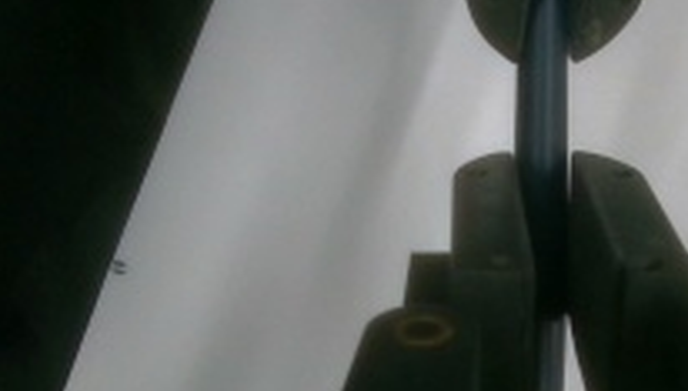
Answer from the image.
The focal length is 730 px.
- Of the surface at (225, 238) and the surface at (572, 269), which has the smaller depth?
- The surface at (572, 269)
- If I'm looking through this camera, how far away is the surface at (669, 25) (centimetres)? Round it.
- About 16 centimetres
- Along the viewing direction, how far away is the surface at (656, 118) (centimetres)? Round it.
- About 16 centimetres
